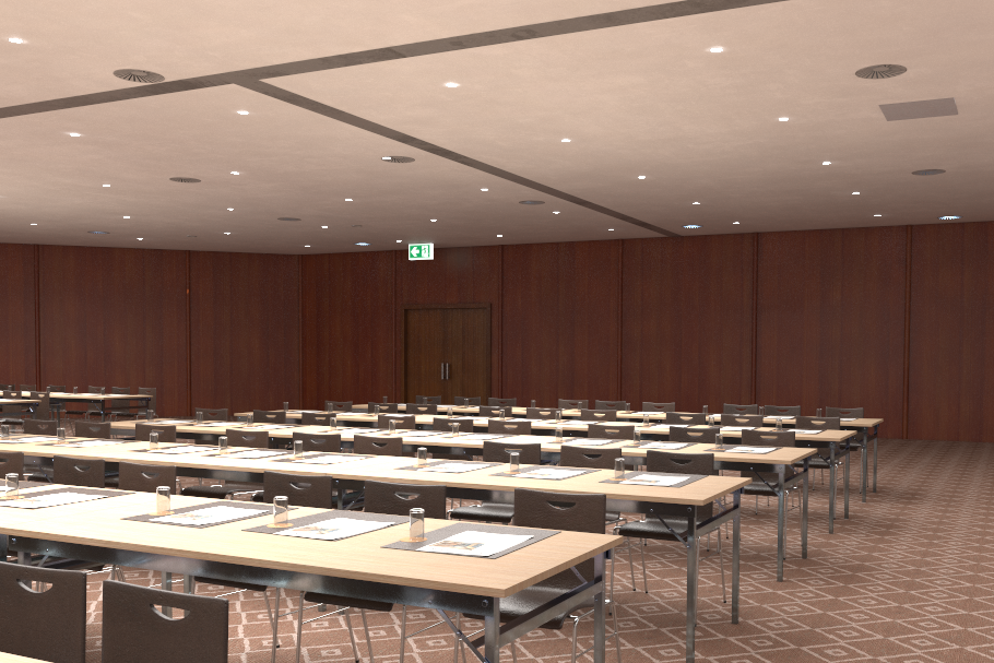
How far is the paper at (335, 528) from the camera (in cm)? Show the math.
Opposite edges: (277, 534), (393, 523)
Actual size ≈ 45.8 cm
Apparent size = √((393 - 277)² + (534 - 523)²) = 117 px
Focal length ≈ 970 px
Distance from the camera = focal length · actual size / apparent size = 970 · 45.8 / 117 = 379.7 cm
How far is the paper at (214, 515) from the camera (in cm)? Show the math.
Opposite edges: (150, 521), (266, 511)
Actual size ≈ 49.4 cm
Apparent size = √((266 - 150)² + (521 - 511)²) = 116 px
Distance from the camera = focal length · actual size / apparent size = 970 · 49.4 / 116 = 413.1 cm
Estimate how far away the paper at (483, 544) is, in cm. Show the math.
Opposite edges: (420, 550), (532, 536)
Actual size ≈ 41.2 cm
Apparent size = √((532 - 420)² + (550 - 536)²) = 113 px
Distance from the camera = focal length · actual size / apparent size = 970 · 41.2 / 113 = 353.7 cm
